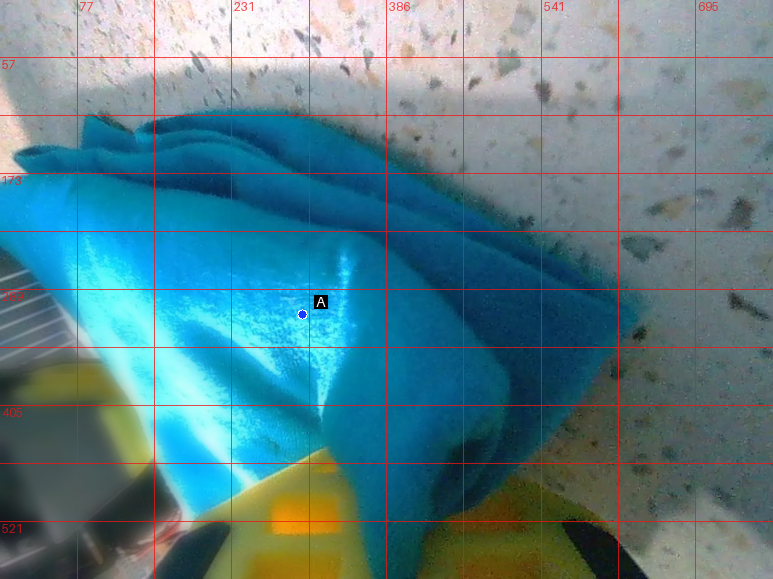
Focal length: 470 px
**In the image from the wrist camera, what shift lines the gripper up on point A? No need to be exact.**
Left: 2 cm, up: 4 cm.

